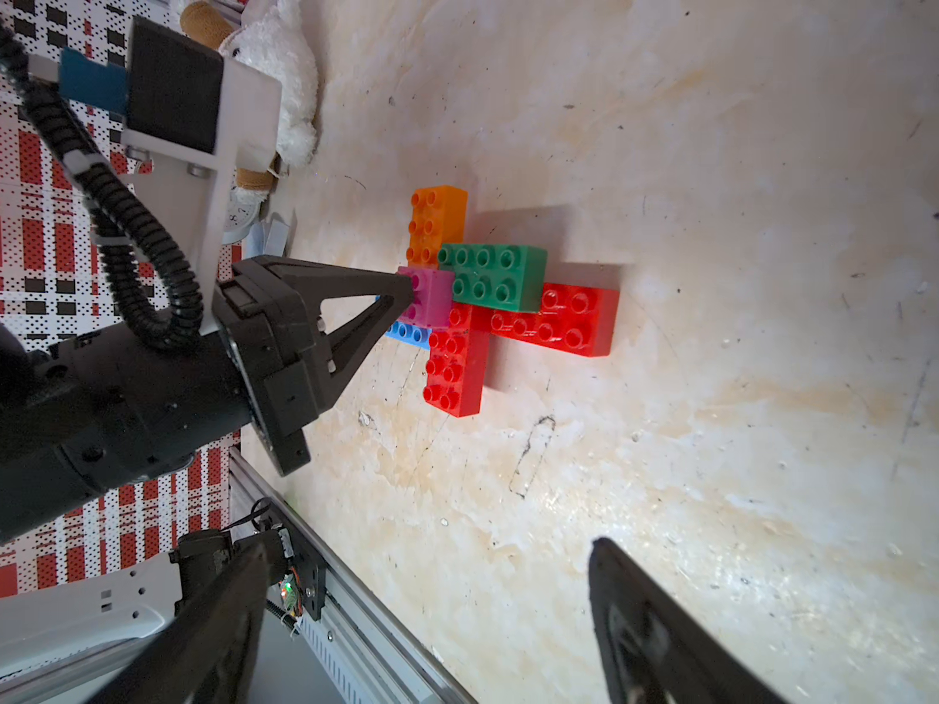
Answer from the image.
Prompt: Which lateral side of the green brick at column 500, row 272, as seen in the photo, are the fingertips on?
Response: left

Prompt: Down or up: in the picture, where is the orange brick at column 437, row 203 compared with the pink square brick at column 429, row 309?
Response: up

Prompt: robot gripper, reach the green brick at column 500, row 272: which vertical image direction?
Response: up

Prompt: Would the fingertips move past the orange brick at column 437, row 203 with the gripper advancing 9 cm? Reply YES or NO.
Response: NO

